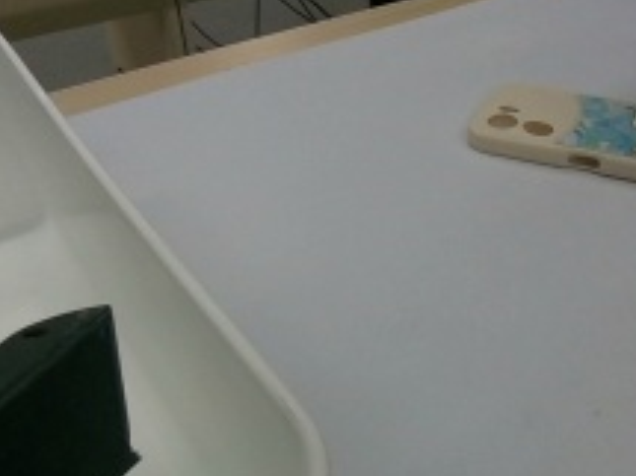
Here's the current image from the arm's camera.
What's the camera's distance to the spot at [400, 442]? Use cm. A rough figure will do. 22
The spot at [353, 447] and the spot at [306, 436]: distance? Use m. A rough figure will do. 0.12
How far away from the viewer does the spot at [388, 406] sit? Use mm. 233
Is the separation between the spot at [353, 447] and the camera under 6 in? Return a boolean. false
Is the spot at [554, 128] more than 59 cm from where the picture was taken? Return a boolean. false
